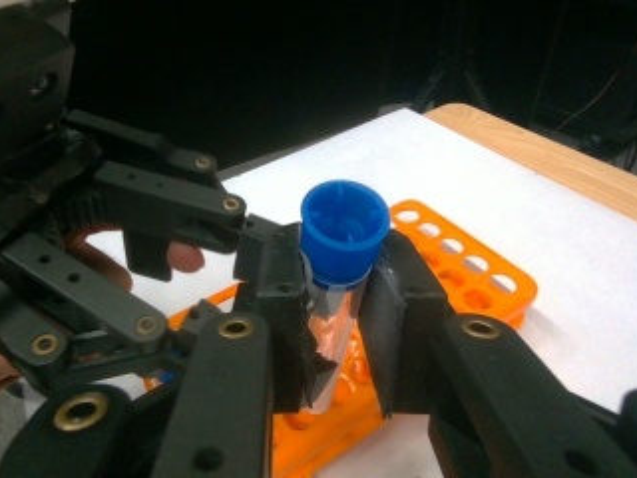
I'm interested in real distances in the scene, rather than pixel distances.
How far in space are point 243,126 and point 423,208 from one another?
2.909 feet

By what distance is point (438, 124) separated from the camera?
0.546 metres

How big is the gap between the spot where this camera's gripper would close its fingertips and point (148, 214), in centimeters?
7.0

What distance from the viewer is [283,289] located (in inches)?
2.70

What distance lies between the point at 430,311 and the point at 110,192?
114 mm

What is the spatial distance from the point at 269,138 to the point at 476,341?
47.55 inches

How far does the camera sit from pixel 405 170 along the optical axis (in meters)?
0.477

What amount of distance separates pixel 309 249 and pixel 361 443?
0.231 meters

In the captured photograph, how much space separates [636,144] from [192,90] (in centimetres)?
148.7

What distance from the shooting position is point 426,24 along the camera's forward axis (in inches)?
56.36

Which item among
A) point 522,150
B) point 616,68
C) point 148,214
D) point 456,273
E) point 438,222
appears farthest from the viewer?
point 616,68

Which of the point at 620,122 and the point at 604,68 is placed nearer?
the point at 604,68

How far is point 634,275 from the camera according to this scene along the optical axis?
1.147 feet

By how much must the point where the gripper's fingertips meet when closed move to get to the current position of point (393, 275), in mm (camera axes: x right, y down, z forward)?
(12, 0, -37)

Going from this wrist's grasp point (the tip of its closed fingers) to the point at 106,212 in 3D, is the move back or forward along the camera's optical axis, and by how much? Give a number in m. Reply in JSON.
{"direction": "forward", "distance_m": 0.033}

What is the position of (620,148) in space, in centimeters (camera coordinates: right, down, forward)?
(100.7, -30.4, 151.1)

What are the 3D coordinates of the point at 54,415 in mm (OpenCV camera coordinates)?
(-32, 21, 50)

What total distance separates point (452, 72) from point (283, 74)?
25.60 inches

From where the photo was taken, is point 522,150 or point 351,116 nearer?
point 522,150

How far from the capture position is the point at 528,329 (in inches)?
12.57

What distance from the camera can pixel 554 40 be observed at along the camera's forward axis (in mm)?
1304

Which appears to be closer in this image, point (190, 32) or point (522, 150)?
point (522, 150)

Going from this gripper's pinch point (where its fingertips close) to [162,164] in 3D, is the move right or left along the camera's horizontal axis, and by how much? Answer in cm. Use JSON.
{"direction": "left", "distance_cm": 5.7}

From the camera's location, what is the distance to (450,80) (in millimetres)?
1503

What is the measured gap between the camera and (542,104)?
1.431m

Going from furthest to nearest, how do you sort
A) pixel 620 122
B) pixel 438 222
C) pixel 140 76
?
1. pixel 620 122
2. pixel 140 76
3. pixel 438 222

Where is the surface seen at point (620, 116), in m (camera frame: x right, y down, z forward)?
(0.929, -0.379, 1.393)
